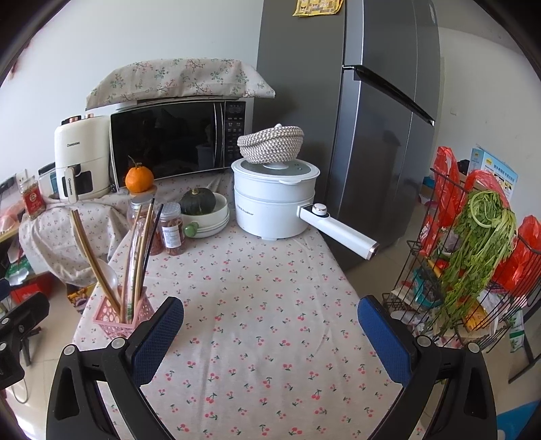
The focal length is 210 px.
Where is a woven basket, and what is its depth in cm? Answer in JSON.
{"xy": [279, 144], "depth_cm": 45.7}
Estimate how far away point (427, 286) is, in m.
0.35
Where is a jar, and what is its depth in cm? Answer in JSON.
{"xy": [171, 229], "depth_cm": 43.4}
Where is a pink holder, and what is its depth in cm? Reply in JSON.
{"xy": [106, 316], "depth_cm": 22.1}
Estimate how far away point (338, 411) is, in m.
0.21
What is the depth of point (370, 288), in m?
0.83
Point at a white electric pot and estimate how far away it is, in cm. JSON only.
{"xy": [273, 194], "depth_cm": 47.2}
